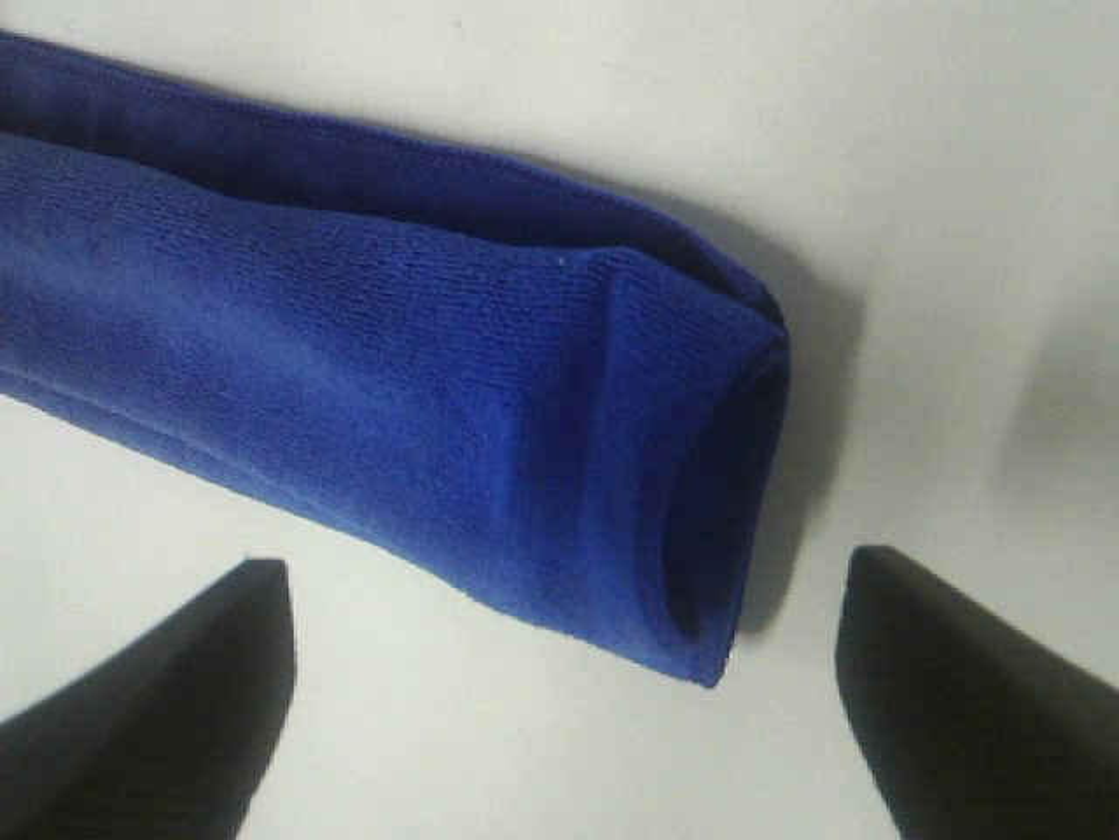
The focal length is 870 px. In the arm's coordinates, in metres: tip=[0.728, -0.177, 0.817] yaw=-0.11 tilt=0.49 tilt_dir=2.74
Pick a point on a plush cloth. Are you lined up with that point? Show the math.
Plush cloth: at (464, 357)
Spot straight below the gripper: (642, 537)
Gap right in the image ~ -0.034 m
Gap up in the image ~ 0.028 m
Image right, in the arm's axes = (cos(yaw), sin(yaw)) = (cos(-0.11), sin(-0.11)) = (0.994, -0.110)
Image up, in the arm's axes = (-sin(yaw), cos(yaw)) = (0.110, 0.994)
Move = gap right * image right + gap up * image up = -0.034 * (0.994, -0.110) + 0.028 * (0.110, 0.994) = (-0.031, 0.032) m
New position = tip + move = (0.728, -0.177) + (-0.031, 0.032) = (0.697, -0.145) m
Distance to move = sqrt((-0.031)**2 + 0.032**2) = 0.045 m
Lined up (within 0.02 m)? 0.045 >= 0.02, so no
